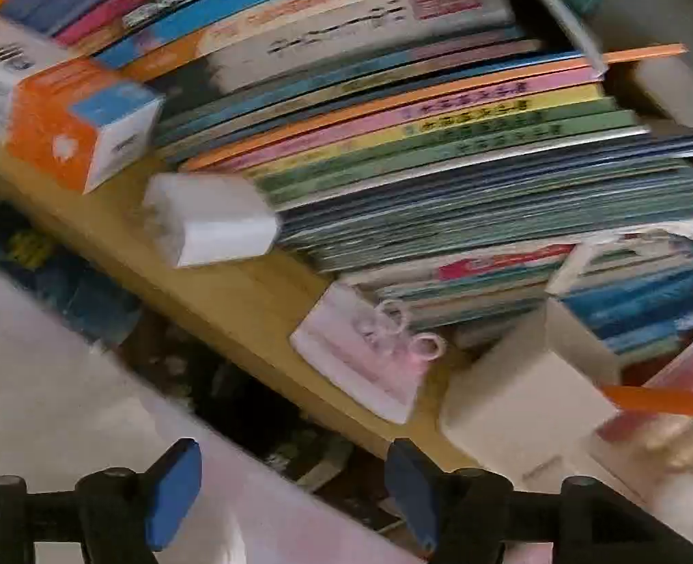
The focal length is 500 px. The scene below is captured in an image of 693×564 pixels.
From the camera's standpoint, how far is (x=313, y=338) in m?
0.231

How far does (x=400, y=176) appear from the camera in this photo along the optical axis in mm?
231

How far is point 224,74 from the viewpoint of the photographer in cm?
23.6

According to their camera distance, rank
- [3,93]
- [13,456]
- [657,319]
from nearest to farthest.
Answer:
[13,456], [3,93], [657,319]

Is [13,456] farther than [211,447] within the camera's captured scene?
No

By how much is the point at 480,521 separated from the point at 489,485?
1.5cm

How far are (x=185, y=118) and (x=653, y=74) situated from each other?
0.241 m

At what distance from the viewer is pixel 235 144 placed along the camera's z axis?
0.788 feet

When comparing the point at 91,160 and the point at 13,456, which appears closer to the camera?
the point at 13,456

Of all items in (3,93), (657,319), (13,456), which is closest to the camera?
(13,456)

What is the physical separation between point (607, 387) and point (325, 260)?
0.149 m

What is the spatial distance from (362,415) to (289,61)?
167 millimetres

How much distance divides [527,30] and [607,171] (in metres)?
0.071

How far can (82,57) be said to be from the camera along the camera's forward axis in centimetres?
23.0

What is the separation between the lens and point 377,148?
0.751ft

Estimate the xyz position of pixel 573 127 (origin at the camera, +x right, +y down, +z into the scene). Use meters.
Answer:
(0.100, -0.069, 0.201)

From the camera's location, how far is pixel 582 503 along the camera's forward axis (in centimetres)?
7.7

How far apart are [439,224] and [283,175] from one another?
0.078 metres

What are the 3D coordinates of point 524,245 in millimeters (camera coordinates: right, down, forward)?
(83, -18, 229)

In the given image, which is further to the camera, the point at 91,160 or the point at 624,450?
the point at 624,450

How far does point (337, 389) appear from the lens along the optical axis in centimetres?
22.1

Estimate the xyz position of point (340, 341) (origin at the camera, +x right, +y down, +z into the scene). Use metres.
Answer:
(-0.003, 0.028, 0.237)

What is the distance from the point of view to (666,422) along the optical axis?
0.725ft
